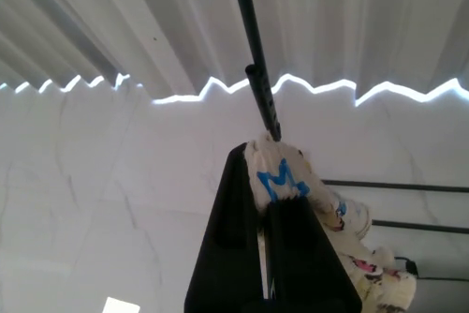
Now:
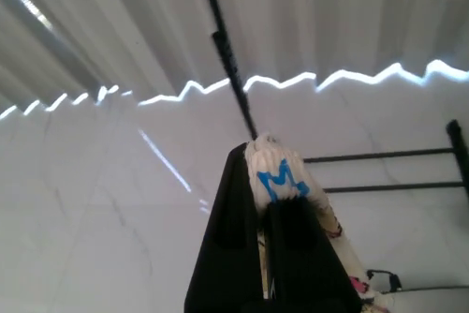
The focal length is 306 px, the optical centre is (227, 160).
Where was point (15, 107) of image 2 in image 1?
[28, 84]
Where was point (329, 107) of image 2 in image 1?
[367, 122]
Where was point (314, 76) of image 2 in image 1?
[354, 85]
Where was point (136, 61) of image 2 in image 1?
[156, 50]
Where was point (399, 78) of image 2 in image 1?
[456, 98]
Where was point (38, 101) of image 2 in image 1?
[51, 81]
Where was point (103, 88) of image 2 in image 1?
[120, 74]
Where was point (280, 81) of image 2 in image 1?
[314, 85]
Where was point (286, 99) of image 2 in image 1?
[320, 109]
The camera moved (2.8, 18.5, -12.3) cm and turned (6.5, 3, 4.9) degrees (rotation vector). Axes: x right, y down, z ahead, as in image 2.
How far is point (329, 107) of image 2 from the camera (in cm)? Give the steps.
Same point in image 1: (367, 122)
Lens distortion: small
Without the rotation = (367, 122) rotated by (-6.5, -3, -4.9) degrees = (345, 147)
Disparity in y = 147 - 107 = 40 px
Pixels from centre = 147 - 160 = -13 px
Depth = (focal length * move down - pixels from centre * move ahead) / disparity = (306 * 18.5 - (-13) * (-12.3)) / 40 = (5661 - 159.9) / 40 = 5501.1 / 40 = 137.5 cm
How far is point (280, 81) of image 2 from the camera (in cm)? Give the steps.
Same point in image 1: (314, 85)
Lens distortion: small
Without the rotation = (314, 85) rotated by (-6.5, -3, -4.9) degrees = (290, 115)
Disparity in y = 115 - 81 = 34 px
Pixels from centre = 115 - 160 = -45 px
Depth = (focal length * move down - pixels from centre * move ahead) / disparity = (306 * 18.5 - (-45) * (-12.3)) / 34 = (5661 - 553.5) / 34 = 5107.5 / 34 = 150.2 cm
